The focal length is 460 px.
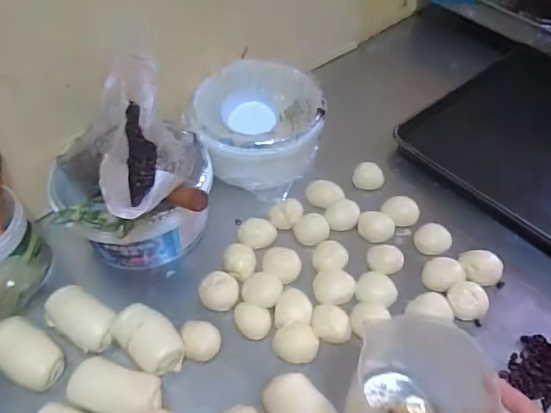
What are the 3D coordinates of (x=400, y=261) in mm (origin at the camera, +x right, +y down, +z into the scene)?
(166, 74, 622)

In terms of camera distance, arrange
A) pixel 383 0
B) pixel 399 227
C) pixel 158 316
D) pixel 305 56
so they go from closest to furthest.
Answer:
pixel 158 316, pixel 399 227, pixel 305 56, pixel 383 0

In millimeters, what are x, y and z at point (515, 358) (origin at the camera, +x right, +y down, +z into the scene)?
(278, 176, 543)

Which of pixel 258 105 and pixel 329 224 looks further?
pixel 258 105

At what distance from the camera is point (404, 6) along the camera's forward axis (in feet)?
3.335

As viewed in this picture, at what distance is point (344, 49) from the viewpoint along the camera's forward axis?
0.944m

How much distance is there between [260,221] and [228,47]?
298 millimetres

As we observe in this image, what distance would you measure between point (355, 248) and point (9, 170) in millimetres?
476

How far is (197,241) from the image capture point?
26.12 inches

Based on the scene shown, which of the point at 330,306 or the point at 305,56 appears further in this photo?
the point at 305,56

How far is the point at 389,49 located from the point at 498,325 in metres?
0.617

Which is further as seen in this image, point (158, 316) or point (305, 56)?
point (305, 56)

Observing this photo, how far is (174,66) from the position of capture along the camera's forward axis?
68.7cm

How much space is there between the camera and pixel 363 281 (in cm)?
60.3

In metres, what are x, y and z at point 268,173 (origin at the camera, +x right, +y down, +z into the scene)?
(-0.011, -0.049, 0.690)

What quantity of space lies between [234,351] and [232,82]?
462 mm

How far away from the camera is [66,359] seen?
0.553 m

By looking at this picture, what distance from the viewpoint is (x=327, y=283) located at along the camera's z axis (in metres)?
0.603

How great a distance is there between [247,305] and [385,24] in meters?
0.737

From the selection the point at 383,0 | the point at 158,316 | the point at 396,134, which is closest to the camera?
the point at 158,316

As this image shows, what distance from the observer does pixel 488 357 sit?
21.53 inches

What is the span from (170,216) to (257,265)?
14.0 centimetres

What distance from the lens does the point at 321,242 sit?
656mm
